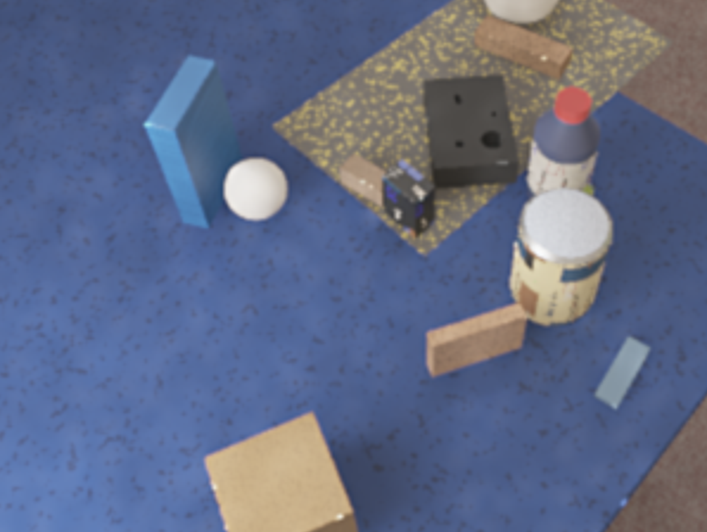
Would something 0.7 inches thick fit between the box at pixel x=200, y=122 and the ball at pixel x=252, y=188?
Nope.

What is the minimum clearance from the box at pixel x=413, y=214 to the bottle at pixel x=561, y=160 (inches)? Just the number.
3.7

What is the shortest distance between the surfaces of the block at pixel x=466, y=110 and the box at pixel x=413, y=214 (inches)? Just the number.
1.1

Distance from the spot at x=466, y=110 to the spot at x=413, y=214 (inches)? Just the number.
5.5

